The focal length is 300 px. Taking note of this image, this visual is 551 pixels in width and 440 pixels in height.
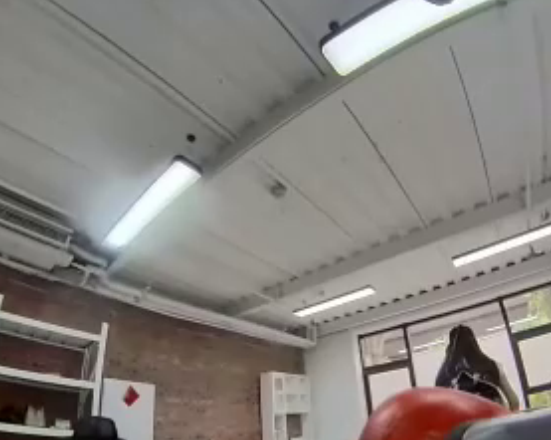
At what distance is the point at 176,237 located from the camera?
3.00 meters

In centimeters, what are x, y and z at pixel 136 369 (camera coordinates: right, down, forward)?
(-161.0, 158.0, 299.8)

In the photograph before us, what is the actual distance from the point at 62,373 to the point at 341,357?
413.8 cm

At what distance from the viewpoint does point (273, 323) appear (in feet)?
15.88

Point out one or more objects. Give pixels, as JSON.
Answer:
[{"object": "apple", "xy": [434, 419]}]

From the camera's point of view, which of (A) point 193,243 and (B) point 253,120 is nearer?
(B) point 253,120

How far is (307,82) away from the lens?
178.1cm

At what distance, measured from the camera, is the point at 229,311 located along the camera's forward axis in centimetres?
430.9

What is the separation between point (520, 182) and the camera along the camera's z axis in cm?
230.2

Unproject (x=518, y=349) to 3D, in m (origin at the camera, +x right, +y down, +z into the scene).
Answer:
(3.466, 1.679, 3.231)

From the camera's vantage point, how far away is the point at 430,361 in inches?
157.25

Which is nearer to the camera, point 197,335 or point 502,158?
point 502,158

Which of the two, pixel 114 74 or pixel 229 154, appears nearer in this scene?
pixel 114 74

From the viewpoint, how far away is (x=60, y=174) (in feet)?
7.32

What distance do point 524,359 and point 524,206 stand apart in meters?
2.53

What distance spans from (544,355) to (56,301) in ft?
20.03

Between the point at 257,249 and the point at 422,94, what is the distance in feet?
6.99

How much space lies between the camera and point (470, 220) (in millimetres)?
2617
